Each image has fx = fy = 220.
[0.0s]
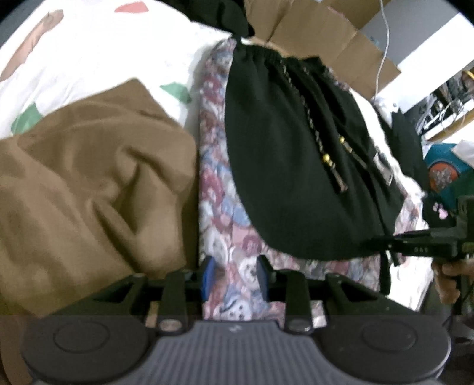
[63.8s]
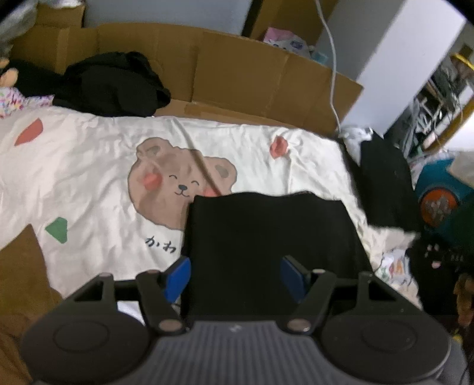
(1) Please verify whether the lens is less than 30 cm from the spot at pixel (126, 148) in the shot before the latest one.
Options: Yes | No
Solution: Yes
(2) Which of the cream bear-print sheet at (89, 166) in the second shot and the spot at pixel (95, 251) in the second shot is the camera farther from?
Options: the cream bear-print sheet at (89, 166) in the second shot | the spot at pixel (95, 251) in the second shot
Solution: the cream bear-print sheet at (89, 166) in the second shot
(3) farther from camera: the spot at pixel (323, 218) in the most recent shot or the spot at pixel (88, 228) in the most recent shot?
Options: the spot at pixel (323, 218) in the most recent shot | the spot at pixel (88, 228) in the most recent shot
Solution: the spot at pixel (323, 218) in the most recent shot
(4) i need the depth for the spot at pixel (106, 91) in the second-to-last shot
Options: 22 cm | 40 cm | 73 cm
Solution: 22 cm
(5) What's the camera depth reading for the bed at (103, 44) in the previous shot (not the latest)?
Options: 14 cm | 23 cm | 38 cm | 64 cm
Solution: 23 cm
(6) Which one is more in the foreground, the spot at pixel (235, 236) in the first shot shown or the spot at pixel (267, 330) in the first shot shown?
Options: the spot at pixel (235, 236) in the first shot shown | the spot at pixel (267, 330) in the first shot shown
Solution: the spot at pixel (267, 330) in the first shot shown
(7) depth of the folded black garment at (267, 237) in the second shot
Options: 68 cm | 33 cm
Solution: 33 cm
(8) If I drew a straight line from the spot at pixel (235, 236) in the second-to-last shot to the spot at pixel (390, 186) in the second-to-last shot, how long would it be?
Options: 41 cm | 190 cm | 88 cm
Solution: 41 cm
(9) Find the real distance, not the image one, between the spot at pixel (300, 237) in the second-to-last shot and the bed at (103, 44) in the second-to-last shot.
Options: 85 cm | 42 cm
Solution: 42 cm
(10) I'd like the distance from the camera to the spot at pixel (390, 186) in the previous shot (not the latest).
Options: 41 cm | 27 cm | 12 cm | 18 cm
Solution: 41 cm
